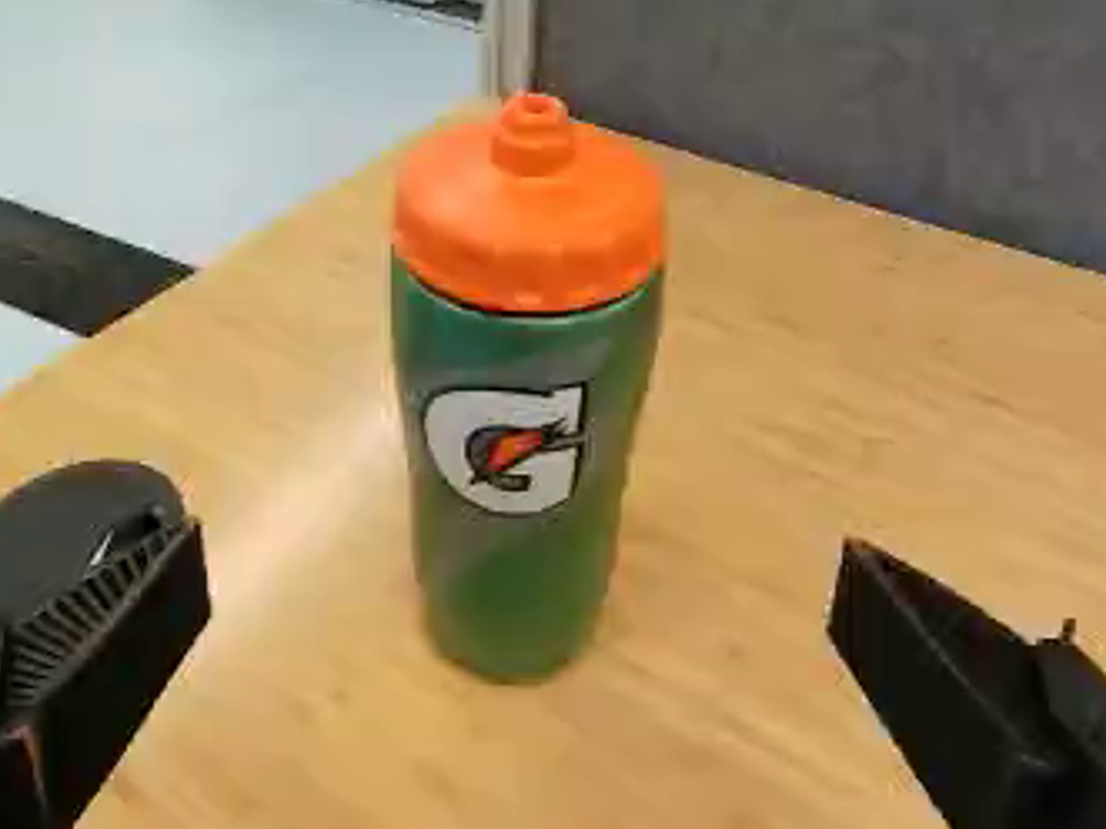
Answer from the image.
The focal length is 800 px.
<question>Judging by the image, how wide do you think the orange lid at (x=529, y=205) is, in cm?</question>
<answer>Looks like 6 cm.</answer>
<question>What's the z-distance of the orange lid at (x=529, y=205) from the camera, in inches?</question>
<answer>Its depth is about 7 in.</answer>
